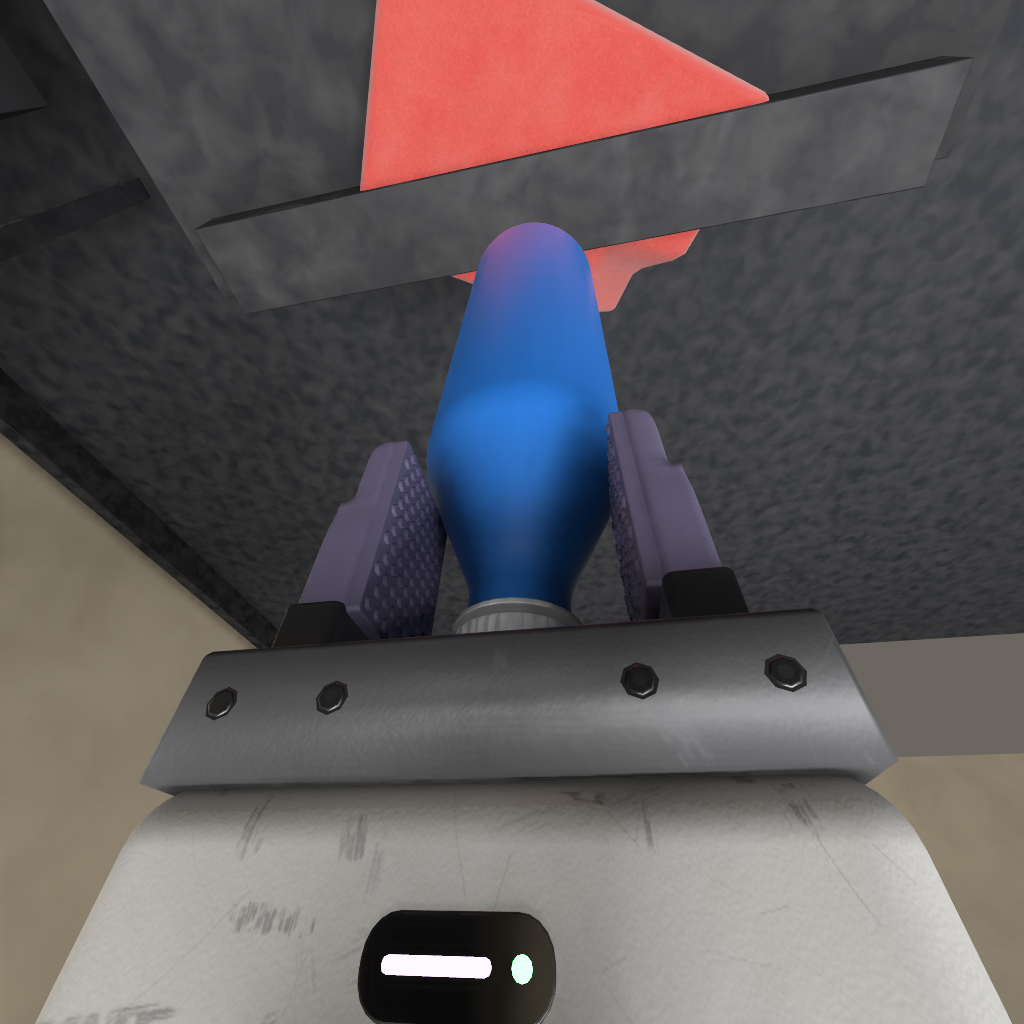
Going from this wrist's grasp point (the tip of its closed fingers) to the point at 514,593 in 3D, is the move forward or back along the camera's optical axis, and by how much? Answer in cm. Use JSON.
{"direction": "back", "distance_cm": 2.7}

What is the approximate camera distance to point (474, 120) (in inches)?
16.27

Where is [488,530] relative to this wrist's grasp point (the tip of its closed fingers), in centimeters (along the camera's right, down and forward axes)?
(-0.7, 1.4, -1.6)

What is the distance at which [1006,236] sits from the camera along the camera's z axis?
3.245 ft

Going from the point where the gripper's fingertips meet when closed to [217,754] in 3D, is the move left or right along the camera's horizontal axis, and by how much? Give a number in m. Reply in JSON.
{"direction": "left", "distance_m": 0.042}

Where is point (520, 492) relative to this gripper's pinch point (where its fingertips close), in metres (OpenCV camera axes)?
(0.001, 0.004, -0.015)

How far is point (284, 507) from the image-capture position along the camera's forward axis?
164.1 centimetres

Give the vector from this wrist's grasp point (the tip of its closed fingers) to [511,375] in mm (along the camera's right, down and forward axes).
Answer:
(-2, -30, 1)

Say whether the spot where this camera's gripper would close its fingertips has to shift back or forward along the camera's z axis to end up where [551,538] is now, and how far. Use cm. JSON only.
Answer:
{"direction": "back", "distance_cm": 1.7}

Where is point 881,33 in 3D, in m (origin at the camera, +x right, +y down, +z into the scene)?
(0.317, -0.410, 0.394)

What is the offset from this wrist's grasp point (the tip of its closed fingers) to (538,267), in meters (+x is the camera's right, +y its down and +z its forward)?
(0.009, -0.093, 0.061)

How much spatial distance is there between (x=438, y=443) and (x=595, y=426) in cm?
4.6

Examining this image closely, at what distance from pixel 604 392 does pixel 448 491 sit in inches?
2.31

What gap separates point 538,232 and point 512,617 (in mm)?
205

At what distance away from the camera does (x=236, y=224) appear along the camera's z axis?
47.2 centimetres

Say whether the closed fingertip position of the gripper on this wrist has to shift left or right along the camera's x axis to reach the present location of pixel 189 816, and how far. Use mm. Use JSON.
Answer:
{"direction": "left", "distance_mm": 42}

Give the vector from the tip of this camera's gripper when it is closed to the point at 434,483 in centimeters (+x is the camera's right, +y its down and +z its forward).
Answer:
(-2.5, 0.1, 0.8)

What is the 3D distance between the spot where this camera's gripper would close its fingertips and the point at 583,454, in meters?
0.02

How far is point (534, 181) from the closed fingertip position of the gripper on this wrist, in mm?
437

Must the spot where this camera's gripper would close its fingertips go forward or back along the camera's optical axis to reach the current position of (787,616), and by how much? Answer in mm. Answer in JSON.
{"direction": "back", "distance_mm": 69}
